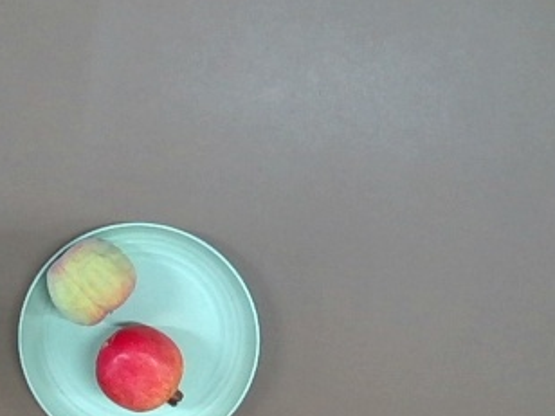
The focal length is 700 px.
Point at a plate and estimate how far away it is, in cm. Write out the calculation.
Position in the image: (190, 294)
Edges: (18, 339), (258, 339)
Size in the image = 258 − 18 = 240 px
Physical size ≈ 22.5 cm
Distance from the camera = focal length × physical size / size in the image = 700 × 22.5 / 240 = 65.6 cm
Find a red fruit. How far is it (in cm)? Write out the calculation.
Position in the image: (137, 361)
Edges: (96, 368), (182, 368)
Size in the image = 182 − 96 = 86 px
Physical size ≈ 7.6 cm
Distance from the camera = focal length × physical size / size in the image = 700 × 7.6 / 86 = 61.9 cm
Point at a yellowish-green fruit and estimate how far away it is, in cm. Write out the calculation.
Position in the image: (94, 272)
Edges: (59, 311), (120, 250)
Size in the image = √((120 − 59)² + (311 − 250)²) = 86 px
Physical size ≈ 7.5 cm
Distance from the camera = focal length × physical size / size in the image = 700 × 7.5 / 86 = 61.0 cm
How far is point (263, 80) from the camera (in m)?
0.639
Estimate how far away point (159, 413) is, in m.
0.680
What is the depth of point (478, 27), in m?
0.633
